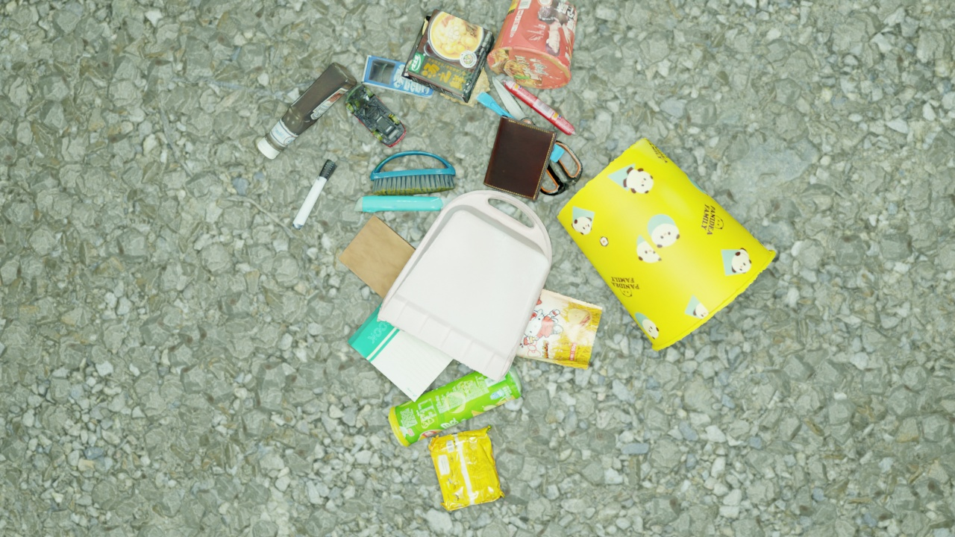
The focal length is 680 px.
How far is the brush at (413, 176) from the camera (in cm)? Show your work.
Opposite edges: (370, 173), (455, 173)
Real span parallel to the image plane ≈ 14.1 cm
Span in the image = 455 - 370 = 85 px
Depth = focal length × real span / span in the image = 680 × 14.1 / 85 = 112.8 cm
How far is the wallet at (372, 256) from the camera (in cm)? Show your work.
Opposite edges: (354, 237), (399, 273)
Real span parallel to the image plane ≈ 9.9 cm
Span in the image = √((399 - 354)² + (273 - 237)²) = 58 px
Depth = focal length × real span / span in the image = 680 × 9.9 / 58 = 116.1 cm
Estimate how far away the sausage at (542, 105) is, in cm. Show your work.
Opposite edges: (501, 77), (574, 133)
Real span parallel to the image plane ≈ 15.3 cm
Span in the image = √((574 - 501)² + (133 - 77)²) = 92 px
Depth = focal length × real span / span in the image = 680 × 15.3 / 92 = 113.1 cm
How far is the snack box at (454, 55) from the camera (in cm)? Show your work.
Opposite edges: (464, 19), (435, 90)
Real span parallel to the image plane ≈ 12.3 cm
Span in the image = √((464 - 435)² + (90 - 19)²) = 77 px
Depth = focal length × real span / span in the image = 680 × 12.3 / 77 = 108.6 cm
